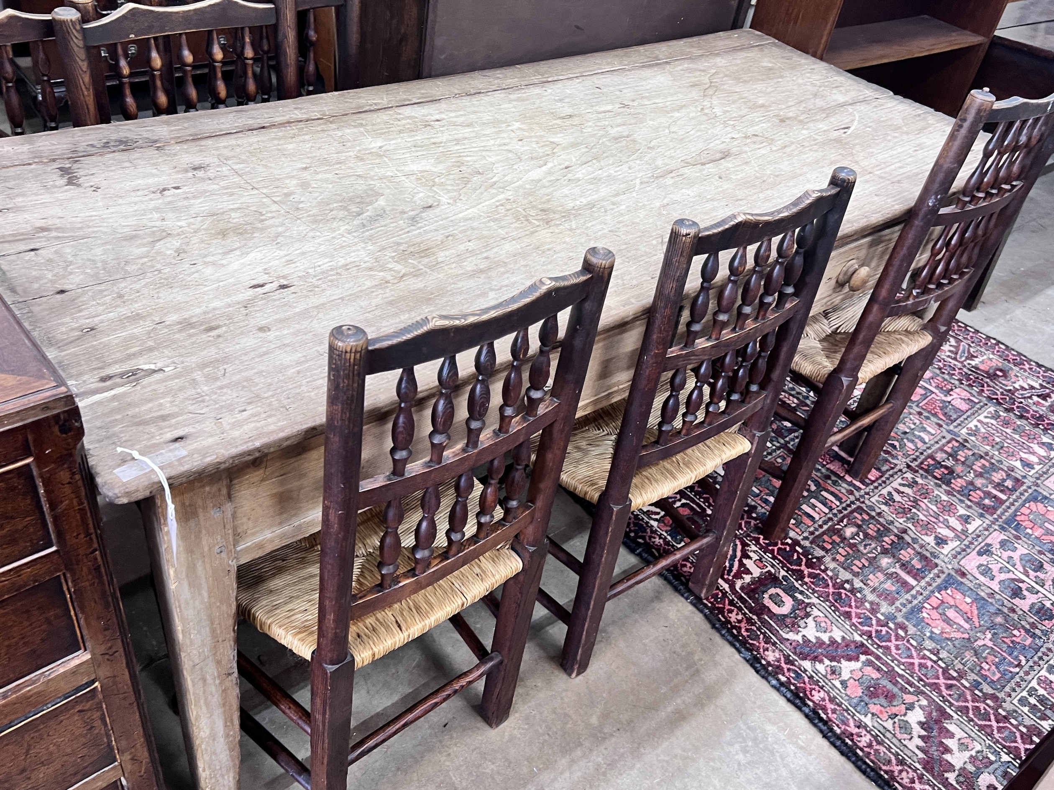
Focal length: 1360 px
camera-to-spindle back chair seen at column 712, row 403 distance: 2.41 metres
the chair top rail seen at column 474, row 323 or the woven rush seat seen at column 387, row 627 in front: the chair top rail
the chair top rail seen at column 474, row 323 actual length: 0.31 metres
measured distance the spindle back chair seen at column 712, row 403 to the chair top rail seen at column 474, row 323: 0.74 metres
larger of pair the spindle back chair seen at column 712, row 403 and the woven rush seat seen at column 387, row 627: the spindle back chair
